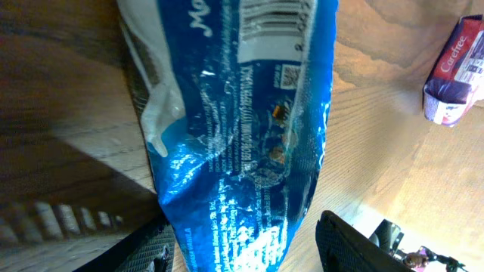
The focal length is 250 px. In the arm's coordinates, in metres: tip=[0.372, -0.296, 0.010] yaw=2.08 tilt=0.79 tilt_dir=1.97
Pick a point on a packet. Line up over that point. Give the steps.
Packet: pixel (454, 85)
Where the gripper would land: (207, 194)
Offset right in the image ≈ 0.389 m
Offset up in the image ≈ -0.030 m (as if seen from straight overhead; perspective puts the point's pixel above the landing spot)
Image right, in the arm's axes = (cos(yaw), sin(yaw)) = (cos(2.08), sin(2.08)) = (-0.487, 0.873)
Image up, in the arm's axes = (-sin(yaw), cos(yaw)) = (-0.873, -0.487)
Move = offset right × image right + offset up × image up = 0.389 × (-0.487, 0.873) + (-0.030) × (-0.873, -0.487) = (-0.163, 0.354) m
Goal = tip + move = (0.372, -0.296) + (-0.163, 0.354) = (0.209, 0.058) m
Length of the move = √((-0.163)² + 0.354²) = 0.390 m
Lined up to begin with (within 0.02 m)? 0.390 ≥ 0.02, so no
